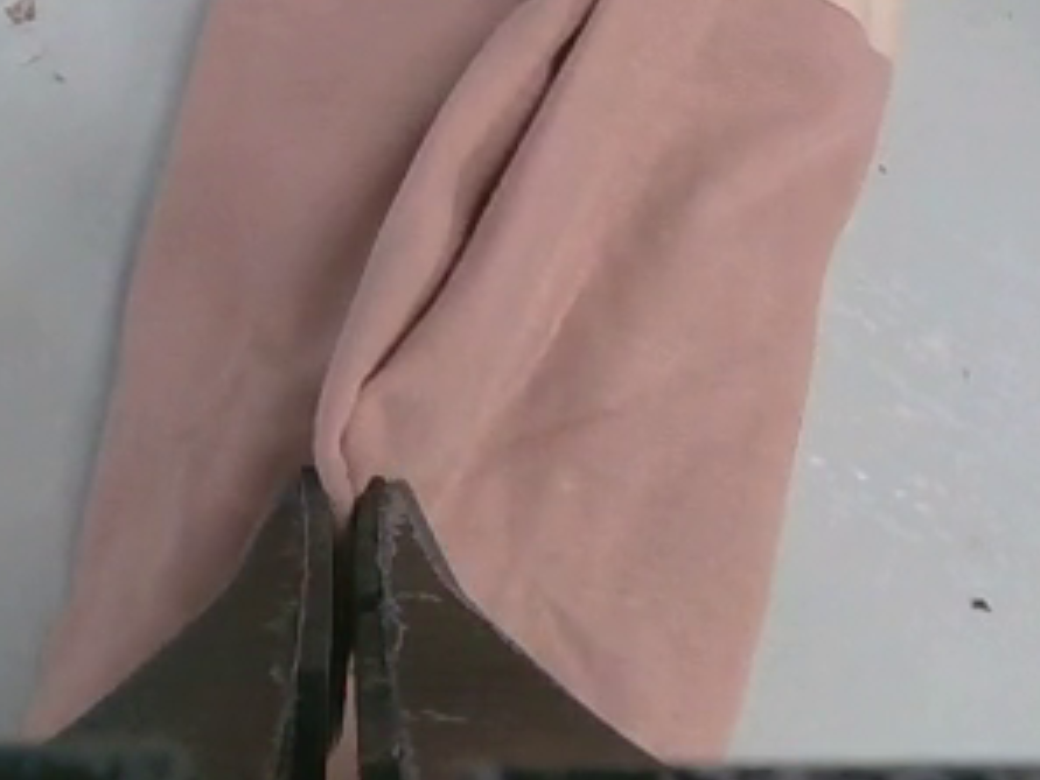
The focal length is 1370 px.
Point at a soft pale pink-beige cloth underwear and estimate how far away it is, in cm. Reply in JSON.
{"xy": [541, 82], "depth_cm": 17.3}
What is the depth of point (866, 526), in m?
0.194
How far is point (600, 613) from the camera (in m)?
0.176
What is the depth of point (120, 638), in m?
0.174
